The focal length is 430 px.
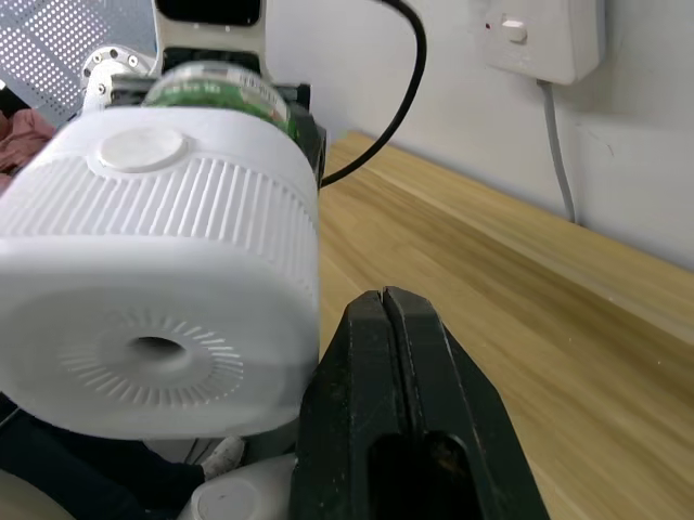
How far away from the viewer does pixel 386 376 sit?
2.51 inches

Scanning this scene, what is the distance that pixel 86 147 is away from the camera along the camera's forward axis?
7.3cm

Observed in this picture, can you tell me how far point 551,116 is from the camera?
34.5cm

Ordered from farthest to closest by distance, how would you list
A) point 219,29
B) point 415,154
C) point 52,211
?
point 415,154 → point 219,29 → point 52,211

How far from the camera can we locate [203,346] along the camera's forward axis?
71 millimetres

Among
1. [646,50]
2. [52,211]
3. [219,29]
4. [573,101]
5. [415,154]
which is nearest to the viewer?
[52,211]

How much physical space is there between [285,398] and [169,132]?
0.180 ft

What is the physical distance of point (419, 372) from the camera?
64mm

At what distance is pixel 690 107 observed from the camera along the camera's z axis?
0.819 feet

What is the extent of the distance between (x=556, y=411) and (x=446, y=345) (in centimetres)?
29.8

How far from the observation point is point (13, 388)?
76 mm

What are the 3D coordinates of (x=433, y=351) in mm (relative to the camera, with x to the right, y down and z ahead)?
(14, 15, 68)

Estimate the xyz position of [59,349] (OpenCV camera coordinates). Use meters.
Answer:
(-0.049, 0.016, 0.071)

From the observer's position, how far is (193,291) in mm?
63

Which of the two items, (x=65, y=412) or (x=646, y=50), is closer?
(x=65, y=412)

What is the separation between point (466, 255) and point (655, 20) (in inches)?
10.10

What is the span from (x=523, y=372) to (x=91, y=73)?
38.0cm

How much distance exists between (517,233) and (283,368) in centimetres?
40.9

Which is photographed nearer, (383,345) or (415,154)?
(383,345)

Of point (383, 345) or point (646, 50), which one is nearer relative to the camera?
point (383, 345)

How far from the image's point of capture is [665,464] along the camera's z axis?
0.876 ft

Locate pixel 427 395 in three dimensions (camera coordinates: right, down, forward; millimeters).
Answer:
(12, 20, 61)
